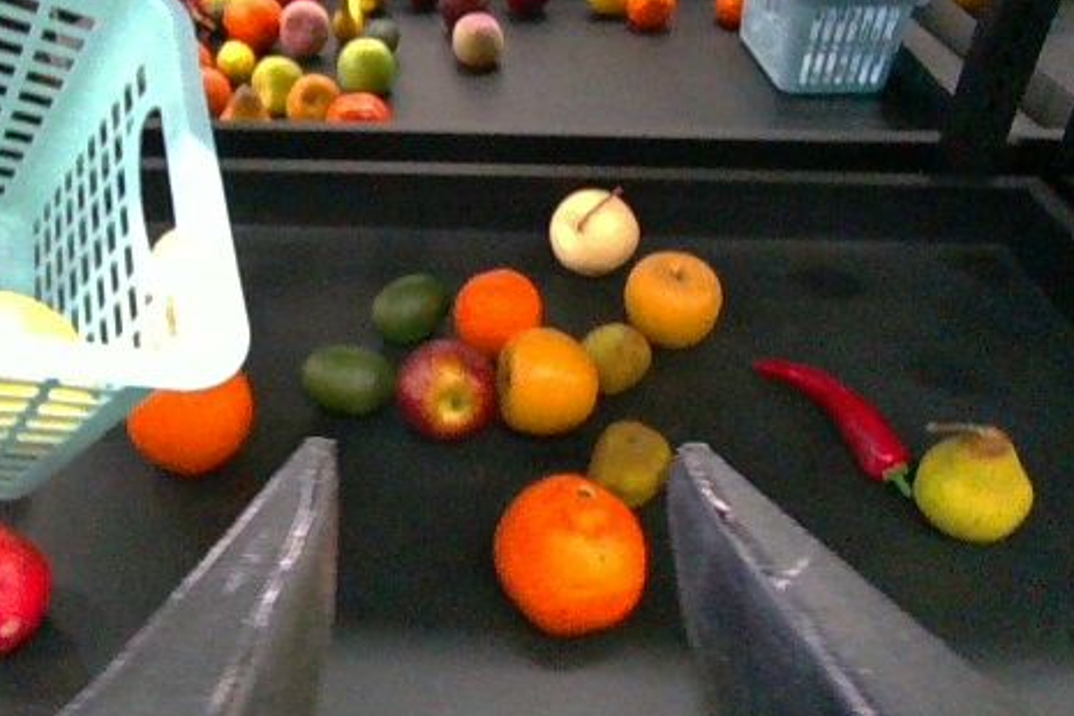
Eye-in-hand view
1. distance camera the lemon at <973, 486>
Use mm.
Somewhere near 638 millimeters.
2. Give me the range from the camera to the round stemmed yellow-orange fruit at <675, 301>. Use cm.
The camera is 83.5 centimeters from the round stemmed yellow-orange fruit at <675, 301>.
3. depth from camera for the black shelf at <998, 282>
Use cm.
Somewhere near 93.8 centimeters.
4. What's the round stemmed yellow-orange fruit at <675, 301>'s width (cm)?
8.7 centimeters, roughly.
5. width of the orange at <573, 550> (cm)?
Maybe 10.1 centimeters.
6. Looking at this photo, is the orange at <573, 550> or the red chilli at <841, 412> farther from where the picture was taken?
Farther: the red chilli
